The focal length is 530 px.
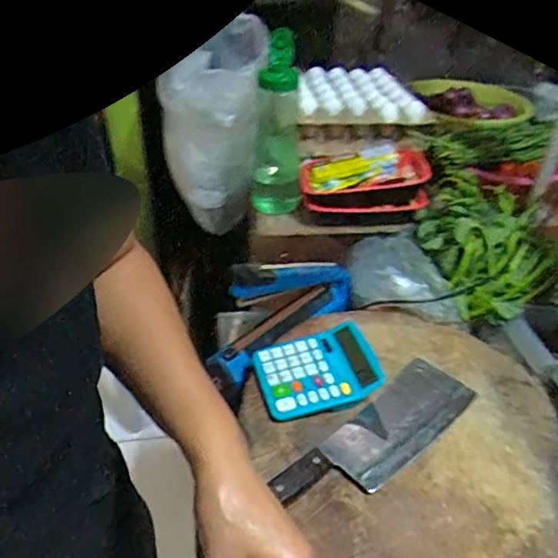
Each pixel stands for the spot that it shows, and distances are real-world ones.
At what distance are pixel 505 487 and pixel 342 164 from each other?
1.983 feet

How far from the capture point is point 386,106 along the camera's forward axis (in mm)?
1010

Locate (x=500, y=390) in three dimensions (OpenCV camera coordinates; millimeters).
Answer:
(286, 143, 681)

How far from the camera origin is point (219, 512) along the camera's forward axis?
345mm

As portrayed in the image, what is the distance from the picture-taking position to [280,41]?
832 millimetres

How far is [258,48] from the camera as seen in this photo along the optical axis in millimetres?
956

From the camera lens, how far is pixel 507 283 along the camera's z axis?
2.499 feet

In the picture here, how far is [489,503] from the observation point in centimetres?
56.5

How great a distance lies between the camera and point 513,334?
29.11 inches

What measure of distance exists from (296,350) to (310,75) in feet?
2.258

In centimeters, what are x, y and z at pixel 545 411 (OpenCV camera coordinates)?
(33.7, 16.8, 66.7)

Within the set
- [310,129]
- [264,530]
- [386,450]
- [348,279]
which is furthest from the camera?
[310,129]

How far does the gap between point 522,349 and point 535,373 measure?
0.037m

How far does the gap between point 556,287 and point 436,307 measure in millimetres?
275

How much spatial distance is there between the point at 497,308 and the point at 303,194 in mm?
381

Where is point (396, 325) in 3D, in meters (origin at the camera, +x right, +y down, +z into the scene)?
(0.175, 0.069, 0.781)

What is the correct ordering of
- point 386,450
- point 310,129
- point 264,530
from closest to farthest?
point 264,530 → point 386,450 → point 310,129

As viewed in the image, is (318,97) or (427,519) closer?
(427,519)

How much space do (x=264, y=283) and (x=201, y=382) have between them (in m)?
0.307

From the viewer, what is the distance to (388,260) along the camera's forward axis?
82.6 cm

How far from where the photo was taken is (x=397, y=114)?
972 mm

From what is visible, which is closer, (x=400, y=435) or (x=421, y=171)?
(x=400, y=435)

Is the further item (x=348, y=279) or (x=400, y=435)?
(x=348, y=279)
